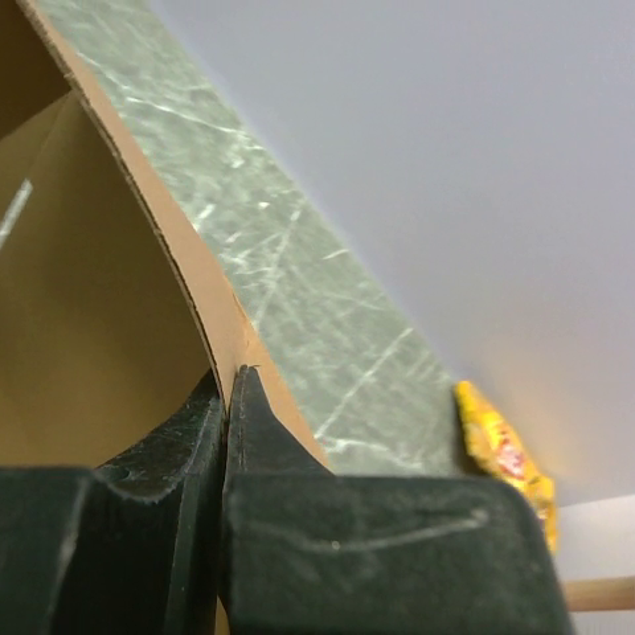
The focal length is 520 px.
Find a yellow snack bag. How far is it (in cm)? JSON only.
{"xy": [495, 446], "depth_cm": 68.1}
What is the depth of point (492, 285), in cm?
68.0
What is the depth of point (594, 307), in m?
0.64
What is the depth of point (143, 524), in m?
0.05
